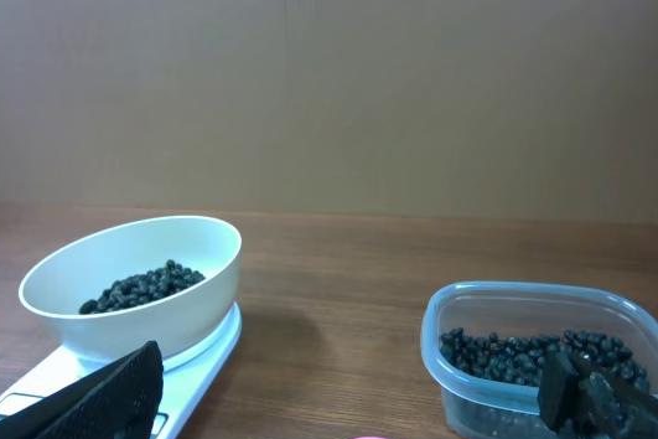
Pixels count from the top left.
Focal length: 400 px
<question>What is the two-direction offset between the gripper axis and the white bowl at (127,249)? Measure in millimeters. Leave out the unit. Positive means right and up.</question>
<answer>-230, -117</answer>
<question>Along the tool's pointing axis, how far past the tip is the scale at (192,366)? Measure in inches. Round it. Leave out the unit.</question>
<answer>7</answer>
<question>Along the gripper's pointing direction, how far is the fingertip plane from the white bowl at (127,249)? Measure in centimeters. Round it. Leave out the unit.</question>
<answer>27</answer>
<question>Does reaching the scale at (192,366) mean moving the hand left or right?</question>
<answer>left</answer>
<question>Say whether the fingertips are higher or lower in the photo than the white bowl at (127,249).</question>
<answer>lower</answer>
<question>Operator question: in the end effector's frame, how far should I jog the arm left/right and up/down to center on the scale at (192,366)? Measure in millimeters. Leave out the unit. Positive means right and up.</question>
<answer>-137, -172</answer>
